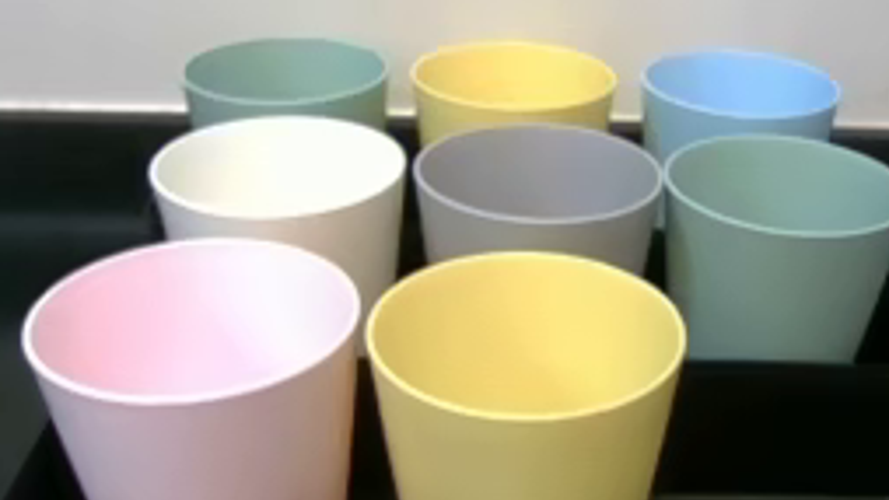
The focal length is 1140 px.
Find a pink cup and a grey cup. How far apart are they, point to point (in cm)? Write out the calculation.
Pink cup: pixel (190, 340), depth: about 29.6 cm
Grey cup: pixel (530, 187), depth: about 36.3 cm
Gap in the image plane: about 10.0 cm
Depth gap = 36.3 - 29.6 = 6.7 cm
Straight-line distance = sqrt(gap in the image plane^2 + depth gap^2) = sqrt(10.0^2 + 6.7^2) = 12.0 cm
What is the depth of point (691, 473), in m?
0.350
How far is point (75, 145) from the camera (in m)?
0.475
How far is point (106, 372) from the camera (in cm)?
27.7
